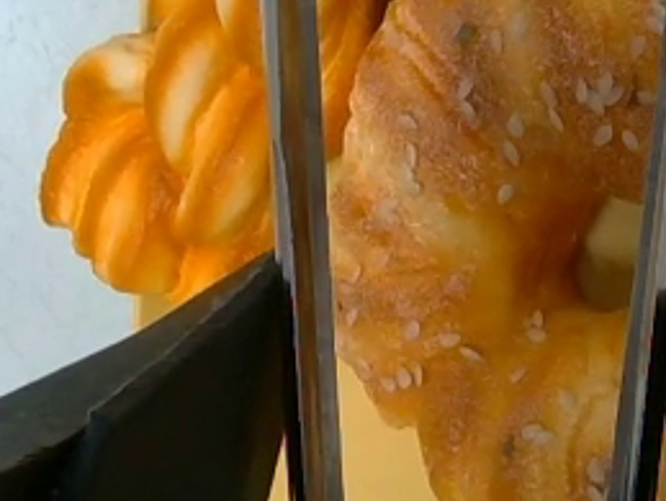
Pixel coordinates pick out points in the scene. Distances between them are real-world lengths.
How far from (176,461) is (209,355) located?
0.044 feet

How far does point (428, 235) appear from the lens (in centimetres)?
19.7

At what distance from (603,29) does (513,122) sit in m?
0.03

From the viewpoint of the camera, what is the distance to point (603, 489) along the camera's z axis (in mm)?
181

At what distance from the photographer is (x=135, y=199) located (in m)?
0.27

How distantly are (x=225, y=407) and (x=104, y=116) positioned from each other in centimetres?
17.1

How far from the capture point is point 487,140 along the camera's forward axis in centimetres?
18.4

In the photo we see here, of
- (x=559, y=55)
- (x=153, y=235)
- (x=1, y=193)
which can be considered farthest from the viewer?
(x=1, y=193)

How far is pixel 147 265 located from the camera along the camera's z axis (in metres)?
0.27

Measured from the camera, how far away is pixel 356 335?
219mm

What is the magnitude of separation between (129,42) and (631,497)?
0.577 feet

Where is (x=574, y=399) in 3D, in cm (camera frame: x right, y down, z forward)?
(4.5, 2.8, 18.6)

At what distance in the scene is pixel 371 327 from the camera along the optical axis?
0.703ft

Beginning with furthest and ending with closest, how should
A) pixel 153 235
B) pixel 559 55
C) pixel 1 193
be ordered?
pixel 1 193 > pixel 153 235 > pixel 559 55

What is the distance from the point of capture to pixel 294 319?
5.64 inches

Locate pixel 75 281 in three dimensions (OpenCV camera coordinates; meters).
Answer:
(-0.083, 0.009, 0.355)

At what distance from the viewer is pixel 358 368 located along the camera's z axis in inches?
8.88

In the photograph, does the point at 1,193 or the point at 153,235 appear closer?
the point at 153,235

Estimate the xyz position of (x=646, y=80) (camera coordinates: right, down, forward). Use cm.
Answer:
(5.2, -2.8, 16.2)

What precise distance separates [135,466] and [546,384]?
11.3cm

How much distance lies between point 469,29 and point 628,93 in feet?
0.11

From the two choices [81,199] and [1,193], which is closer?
[81,199]
